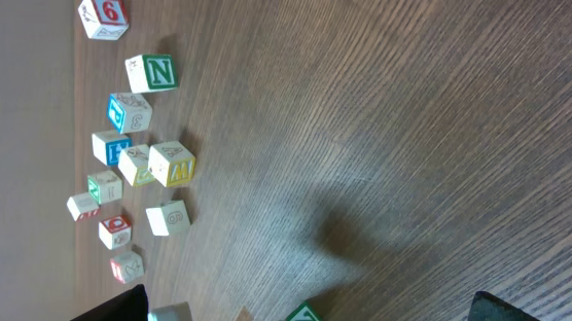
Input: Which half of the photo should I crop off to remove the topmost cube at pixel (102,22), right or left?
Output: left
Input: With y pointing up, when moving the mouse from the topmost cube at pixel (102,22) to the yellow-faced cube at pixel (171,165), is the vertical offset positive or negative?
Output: negative
